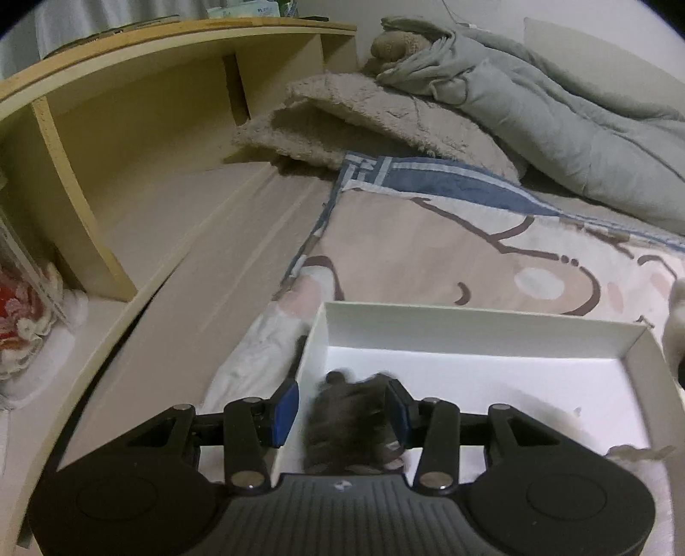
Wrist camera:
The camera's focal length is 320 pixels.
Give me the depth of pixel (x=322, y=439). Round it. 0.18 m
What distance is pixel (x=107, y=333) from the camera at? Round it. 0.27 m
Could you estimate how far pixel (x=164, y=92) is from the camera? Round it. 0.48 m
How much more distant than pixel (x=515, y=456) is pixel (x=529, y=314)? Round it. 0.16 m
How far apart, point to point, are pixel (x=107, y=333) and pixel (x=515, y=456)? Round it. 0.36 m
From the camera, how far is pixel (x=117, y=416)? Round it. 0.23 m
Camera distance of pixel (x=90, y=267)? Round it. 0.27 m
